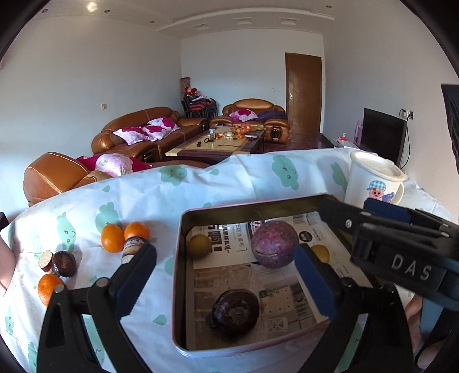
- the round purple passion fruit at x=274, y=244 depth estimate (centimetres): 15.1
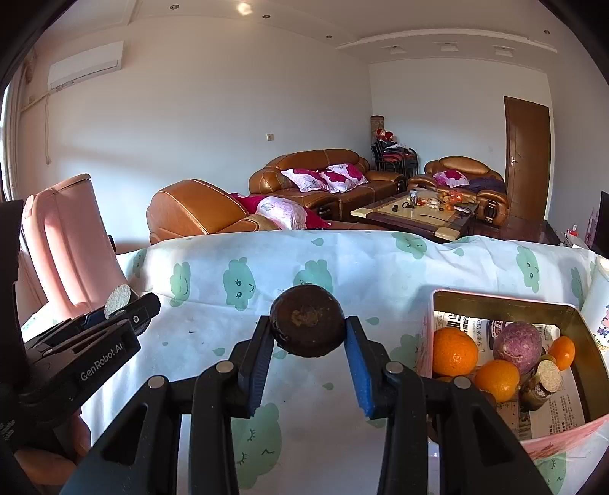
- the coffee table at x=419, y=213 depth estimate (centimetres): 154.2
